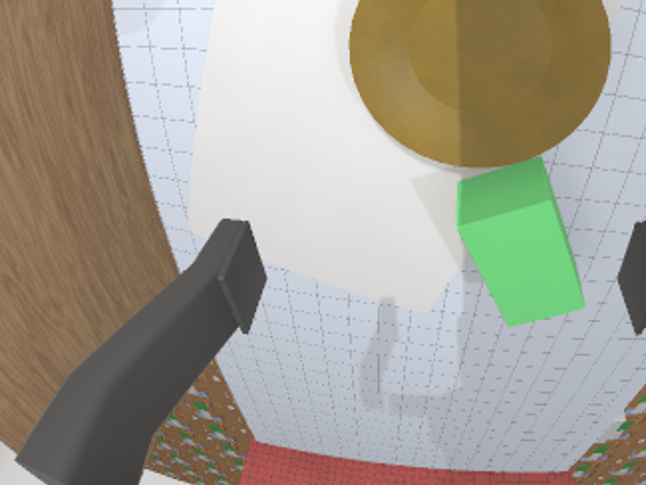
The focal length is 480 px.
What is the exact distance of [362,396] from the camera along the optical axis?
667 mm

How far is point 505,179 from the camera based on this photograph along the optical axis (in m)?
0.341

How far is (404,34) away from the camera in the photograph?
295mm

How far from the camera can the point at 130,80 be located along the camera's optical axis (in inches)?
15.27

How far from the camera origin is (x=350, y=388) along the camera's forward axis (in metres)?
0.657

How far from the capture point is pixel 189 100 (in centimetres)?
38.6

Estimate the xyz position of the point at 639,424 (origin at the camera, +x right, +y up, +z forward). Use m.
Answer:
(1.478, -0.989, 1.924)

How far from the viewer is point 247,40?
334 millimetres

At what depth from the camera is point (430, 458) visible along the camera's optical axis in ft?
2.632

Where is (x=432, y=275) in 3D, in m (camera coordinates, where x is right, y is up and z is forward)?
(0.104, -0.033, 0.457)

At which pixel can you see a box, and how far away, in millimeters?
(519,241), 330 millimeters

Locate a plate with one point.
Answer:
(480, 46)
